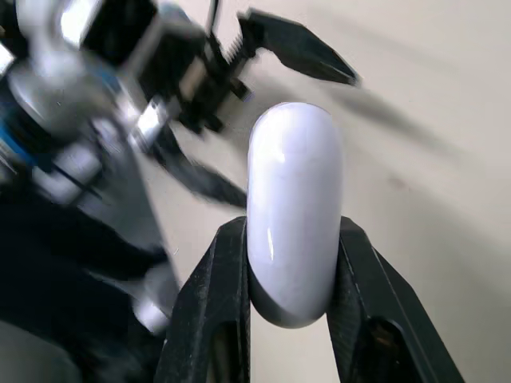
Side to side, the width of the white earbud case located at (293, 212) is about 2.1 centimetres.
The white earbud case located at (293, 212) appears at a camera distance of 6.4 centimetres.
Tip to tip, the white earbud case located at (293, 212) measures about 5.0 centimetres.
